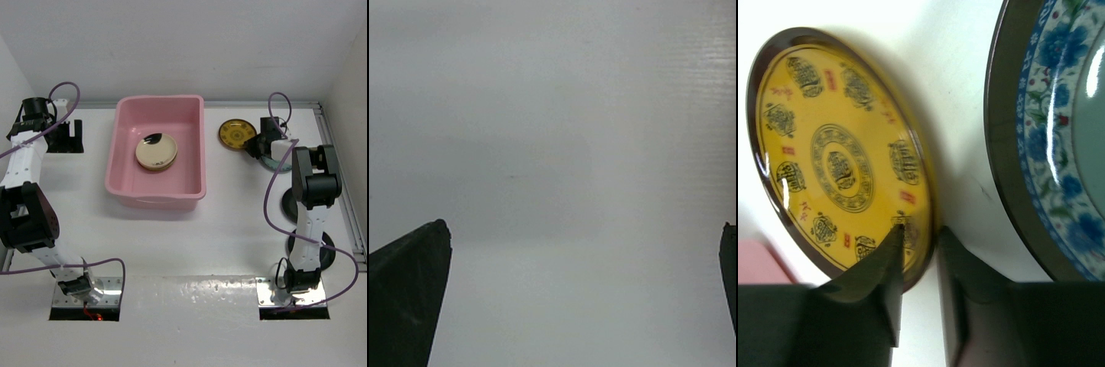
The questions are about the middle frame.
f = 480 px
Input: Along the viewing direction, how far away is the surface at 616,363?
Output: 336 millimetres.
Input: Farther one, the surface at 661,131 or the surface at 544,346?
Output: The surface at 544,346.
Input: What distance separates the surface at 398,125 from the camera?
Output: 311 millimetres.
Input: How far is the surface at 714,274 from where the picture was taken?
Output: 310 millimetres.
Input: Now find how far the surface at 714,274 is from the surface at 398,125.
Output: 224 millimetres.
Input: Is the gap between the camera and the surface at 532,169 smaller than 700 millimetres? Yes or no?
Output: Yes.
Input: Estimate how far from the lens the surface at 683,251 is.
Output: 309 millimetres.
